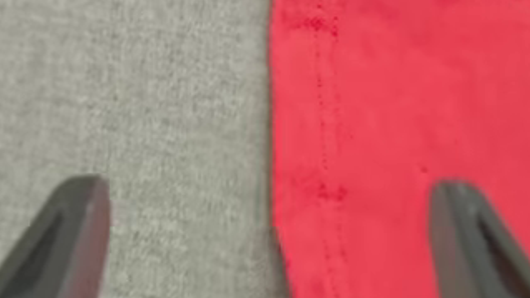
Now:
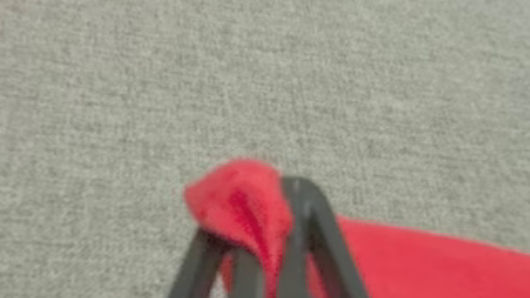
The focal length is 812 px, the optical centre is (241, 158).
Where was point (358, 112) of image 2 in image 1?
out of view
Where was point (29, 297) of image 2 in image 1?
out of view
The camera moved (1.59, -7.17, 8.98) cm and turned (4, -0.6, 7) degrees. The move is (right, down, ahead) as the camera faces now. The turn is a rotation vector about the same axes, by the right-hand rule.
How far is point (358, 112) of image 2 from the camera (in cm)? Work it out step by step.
Same point in image 1: out of view, so can't triangulate
Depth by eye ≈ 19.6 cm
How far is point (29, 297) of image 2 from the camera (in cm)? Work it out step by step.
Same point in image 1: out of view, so can't triangulate
Depth by eye ≈ 14.4 cm
